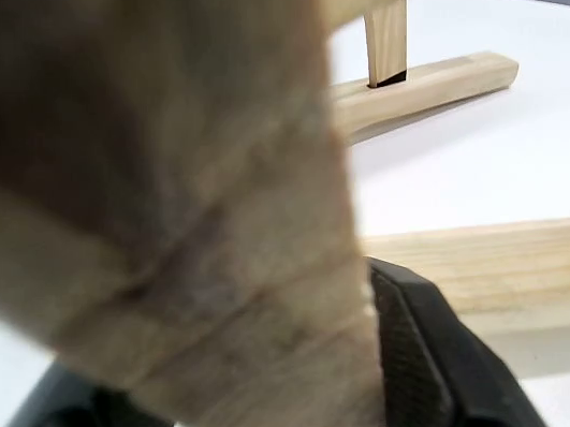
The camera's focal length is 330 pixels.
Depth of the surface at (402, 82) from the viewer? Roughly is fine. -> 10 inches
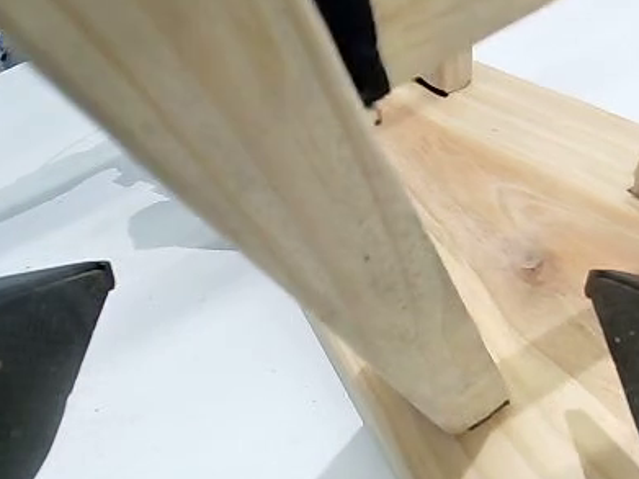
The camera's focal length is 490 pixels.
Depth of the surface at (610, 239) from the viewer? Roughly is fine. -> 6 inches
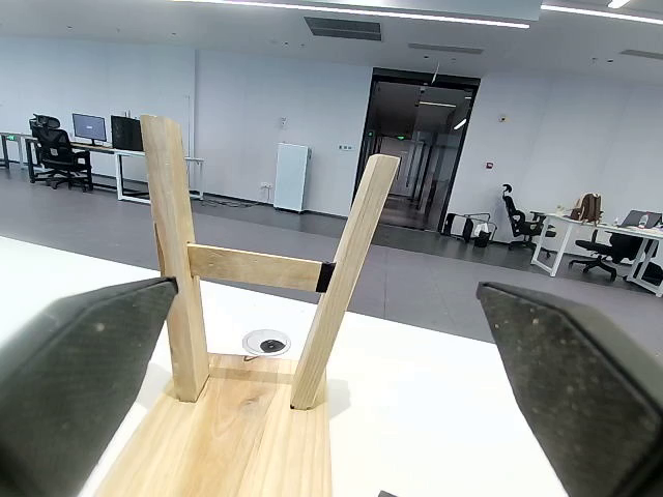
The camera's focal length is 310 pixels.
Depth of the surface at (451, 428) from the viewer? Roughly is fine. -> 11 inches
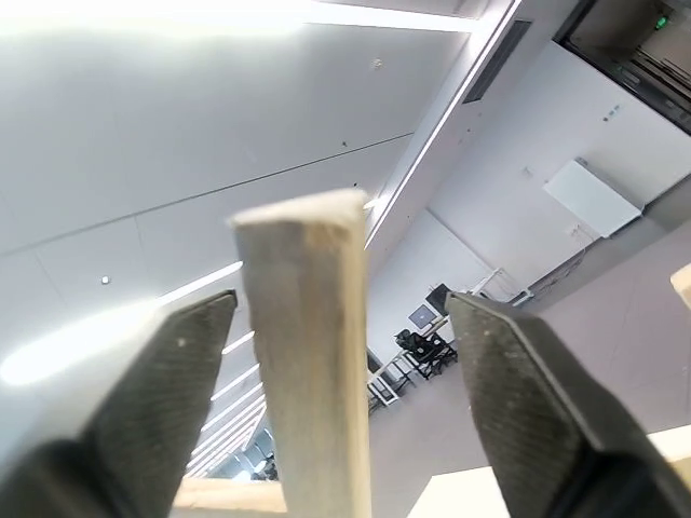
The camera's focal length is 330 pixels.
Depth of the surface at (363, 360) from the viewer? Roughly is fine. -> 3 inches
